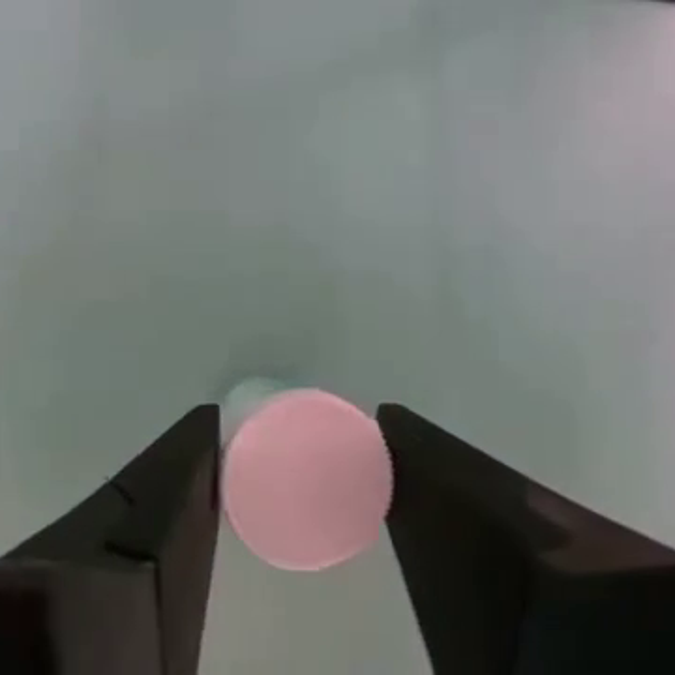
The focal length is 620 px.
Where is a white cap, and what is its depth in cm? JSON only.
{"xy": [304, 477], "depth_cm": 8.8}
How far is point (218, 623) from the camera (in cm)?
14.9
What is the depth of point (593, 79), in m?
0.175
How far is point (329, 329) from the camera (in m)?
0.156
